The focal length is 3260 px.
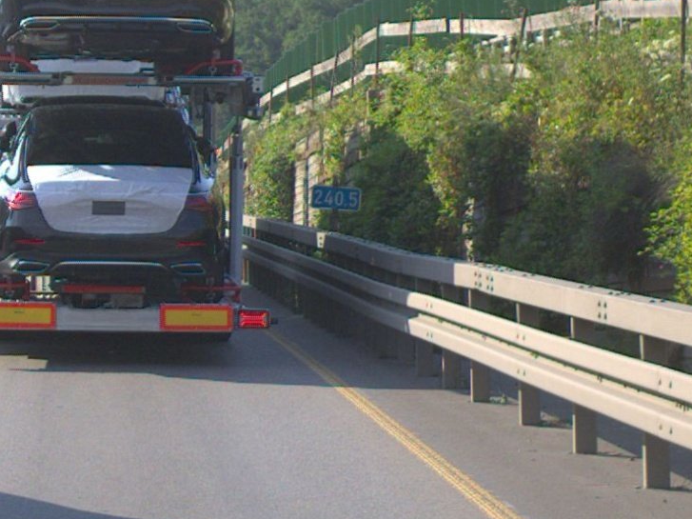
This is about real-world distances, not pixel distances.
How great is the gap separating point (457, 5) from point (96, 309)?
60.8 feet

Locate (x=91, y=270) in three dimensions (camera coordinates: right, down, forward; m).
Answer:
(-1.93, 0.09, 24.77)

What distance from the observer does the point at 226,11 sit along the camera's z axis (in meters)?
24.9

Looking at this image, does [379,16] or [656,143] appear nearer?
[656,143]

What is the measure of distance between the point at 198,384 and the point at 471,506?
27.7ft

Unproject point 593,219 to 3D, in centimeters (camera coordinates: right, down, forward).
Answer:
(203, -33, 2707)

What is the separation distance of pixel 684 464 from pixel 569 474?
117cm

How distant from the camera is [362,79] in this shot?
5000 cm

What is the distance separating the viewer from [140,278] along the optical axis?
983 inches

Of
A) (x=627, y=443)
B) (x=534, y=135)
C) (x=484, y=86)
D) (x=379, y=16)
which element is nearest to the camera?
(x=627, y=443)

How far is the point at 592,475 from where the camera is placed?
56.4 ft

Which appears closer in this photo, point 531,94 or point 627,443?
point 627,443

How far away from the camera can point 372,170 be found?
42905 millimetres

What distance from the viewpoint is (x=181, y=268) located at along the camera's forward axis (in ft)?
81.1

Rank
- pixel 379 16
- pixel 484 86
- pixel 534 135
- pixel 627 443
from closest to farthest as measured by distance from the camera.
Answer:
pixel 627 443
pixel 534 135
pixel 484 86
pixel 379 16

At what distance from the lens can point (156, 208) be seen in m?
24.7

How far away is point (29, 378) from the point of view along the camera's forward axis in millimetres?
23924

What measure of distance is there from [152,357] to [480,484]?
10476 mm

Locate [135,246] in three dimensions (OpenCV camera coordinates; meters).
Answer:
(-1.59, -0.10, 24.68)

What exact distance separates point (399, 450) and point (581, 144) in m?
8.16

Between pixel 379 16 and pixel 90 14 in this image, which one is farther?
pixel 379 16

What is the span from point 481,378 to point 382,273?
6626mm

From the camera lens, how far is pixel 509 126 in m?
31.0
